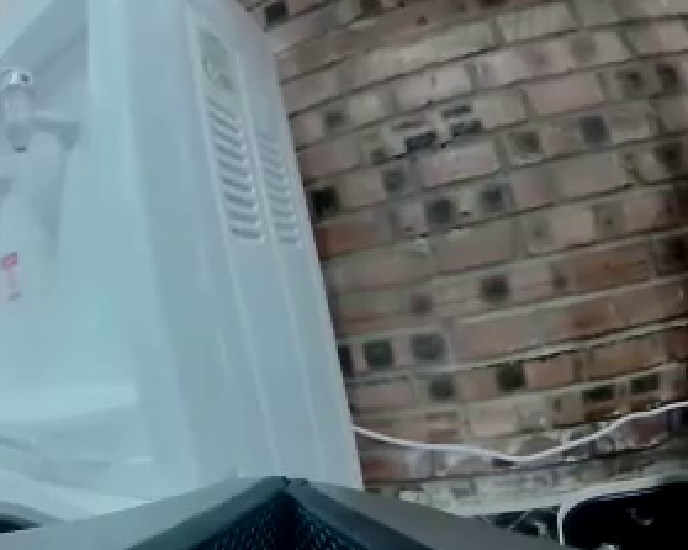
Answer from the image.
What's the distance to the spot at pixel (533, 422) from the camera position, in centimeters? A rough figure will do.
51cm.
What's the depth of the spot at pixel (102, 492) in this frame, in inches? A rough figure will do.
8in.
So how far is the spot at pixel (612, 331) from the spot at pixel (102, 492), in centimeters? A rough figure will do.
62cm.
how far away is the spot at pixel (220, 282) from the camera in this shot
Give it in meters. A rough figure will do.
0.24m.
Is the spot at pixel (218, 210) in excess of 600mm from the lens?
No.
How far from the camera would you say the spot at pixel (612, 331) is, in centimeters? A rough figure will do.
48cm.
